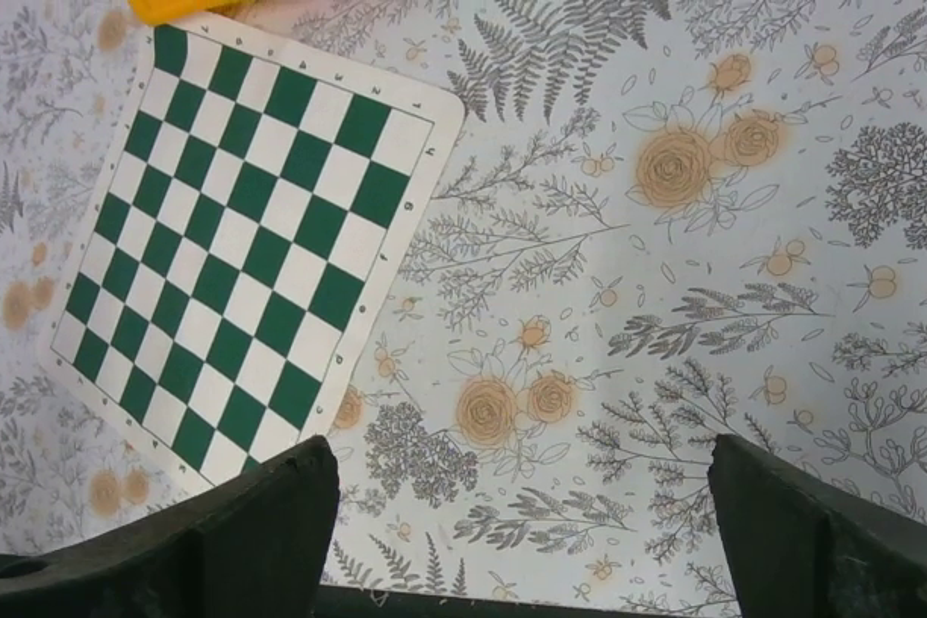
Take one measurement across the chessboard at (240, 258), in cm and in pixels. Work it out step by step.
True span: about 33.1 cm
Edge pixels: (166, 470), (315, 50)
Span in the image = sqrt((315 - 166)^2 + (470 - 50)^2) = 446 px
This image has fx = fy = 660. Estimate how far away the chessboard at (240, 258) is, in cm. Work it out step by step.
Depth = focal length * true span / span in the image = 660 * 33.1 / 446 = 49.0 cm
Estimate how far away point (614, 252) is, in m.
0.361
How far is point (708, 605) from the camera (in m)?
0.326
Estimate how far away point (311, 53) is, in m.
0.466
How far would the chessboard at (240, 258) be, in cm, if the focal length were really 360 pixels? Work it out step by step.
Depth = focal length * true span / span in the image = 360 * 33.1 / 446 = 26.7 cm
